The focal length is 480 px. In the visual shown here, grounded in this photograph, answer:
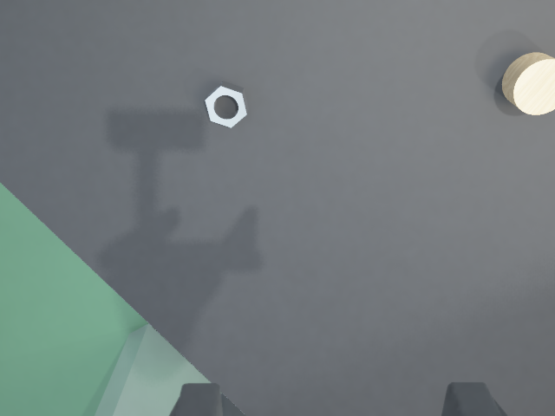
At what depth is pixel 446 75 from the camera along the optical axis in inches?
12.59

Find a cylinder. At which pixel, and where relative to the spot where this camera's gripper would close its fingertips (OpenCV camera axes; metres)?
(531, 83), offset (0.149, -0.119, 0.201)

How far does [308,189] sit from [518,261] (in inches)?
7.31

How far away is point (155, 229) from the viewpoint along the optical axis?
0.39m

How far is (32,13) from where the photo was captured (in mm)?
310

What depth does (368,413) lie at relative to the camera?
1.618ft

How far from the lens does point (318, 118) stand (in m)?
0.34

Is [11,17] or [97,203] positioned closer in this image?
[11,17]

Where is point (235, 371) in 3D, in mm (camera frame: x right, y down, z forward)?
(-41, 161, 469)

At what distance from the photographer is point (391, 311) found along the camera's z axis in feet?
1.39

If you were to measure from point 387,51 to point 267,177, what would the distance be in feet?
0.40

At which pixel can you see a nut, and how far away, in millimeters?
(218, 113), 330 millimeters

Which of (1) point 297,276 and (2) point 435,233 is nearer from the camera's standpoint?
(2) point 435,233

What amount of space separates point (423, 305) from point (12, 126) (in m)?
0.36

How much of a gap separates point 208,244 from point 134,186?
0.249 feet

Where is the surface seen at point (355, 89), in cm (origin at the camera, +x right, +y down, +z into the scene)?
(5.3, -8.1, 32.7)

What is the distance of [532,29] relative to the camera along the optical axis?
0.30 metres

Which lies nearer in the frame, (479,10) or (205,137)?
(479,10)

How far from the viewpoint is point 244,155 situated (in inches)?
13.95
